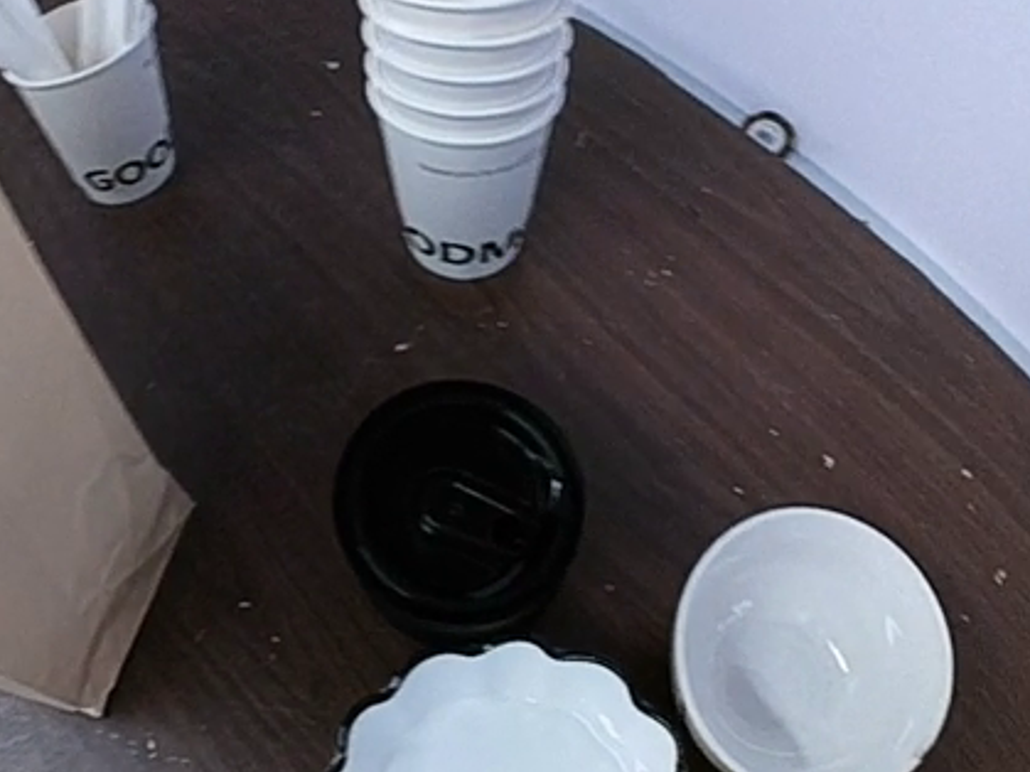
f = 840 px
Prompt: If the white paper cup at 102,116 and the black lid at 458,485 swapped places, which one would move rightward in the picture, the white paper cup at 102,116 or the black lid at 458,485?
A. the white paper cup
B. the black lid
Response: A. the white paper cup

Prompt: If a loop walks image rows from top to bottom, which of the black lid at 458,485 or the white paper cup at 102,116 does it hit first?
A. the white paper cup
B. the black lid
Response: A. the white paper cup

